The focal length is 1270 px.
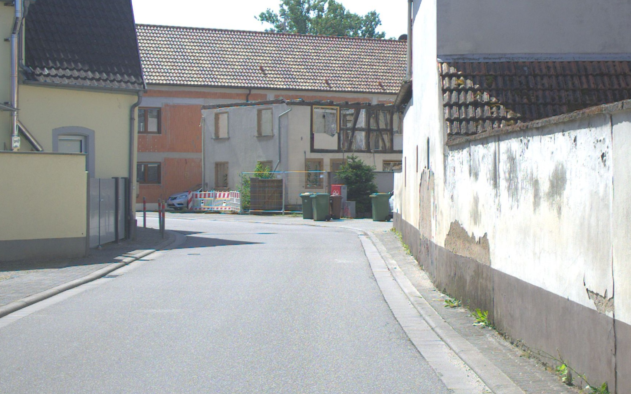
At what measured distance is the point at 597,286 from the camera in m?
8.52

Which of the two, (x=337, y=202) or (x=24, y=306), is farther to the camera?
(x=337, y=202)

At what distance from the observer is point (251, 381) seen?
9801 millimetres

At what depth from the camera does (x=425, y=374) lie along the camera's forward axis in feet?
33.7

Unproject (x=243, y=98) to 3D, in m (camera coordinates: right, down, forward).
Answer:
(-4.08, -5.57, 72.06)

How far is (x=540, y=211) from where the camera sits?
10.5 m

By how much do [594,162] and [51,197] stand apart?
58.9 feet

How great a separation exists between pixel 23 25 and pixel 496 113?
1783 cm

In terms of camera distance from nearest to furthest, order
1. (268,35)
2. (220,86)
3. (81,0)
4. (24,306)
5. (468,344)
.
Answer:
(468,344), (24,306), (81,0), (220,86), (268,35)

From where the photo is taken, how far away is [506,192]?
40.5 ft

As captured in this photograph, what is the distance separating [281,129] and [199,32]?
1312 centimetres

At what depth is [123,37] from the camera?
33734mm

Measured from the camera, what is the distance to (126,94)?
32.7 m

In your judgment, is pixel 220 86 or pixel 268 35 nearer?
pixel 220 86

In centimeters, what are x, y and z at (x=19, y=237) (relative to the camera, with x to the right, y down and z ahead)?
(-568, 77, 2444)

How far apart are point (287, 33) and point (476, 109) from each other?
203ft

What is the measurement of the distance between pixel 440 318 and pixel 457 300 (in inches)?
46.9

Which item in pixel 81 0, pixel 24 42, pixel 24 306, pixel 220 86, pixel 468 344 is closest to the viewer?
pixel 468 344

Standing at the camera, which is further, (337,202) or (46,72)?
(337,202)

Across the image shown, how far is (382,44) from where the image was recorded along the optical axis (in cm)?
7991

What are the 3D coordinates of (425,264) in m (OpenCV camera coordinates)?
(1.97, 1.19, 22.71)

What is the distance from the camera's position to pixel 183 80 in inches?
2754

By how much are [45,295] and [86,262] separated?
264 inches
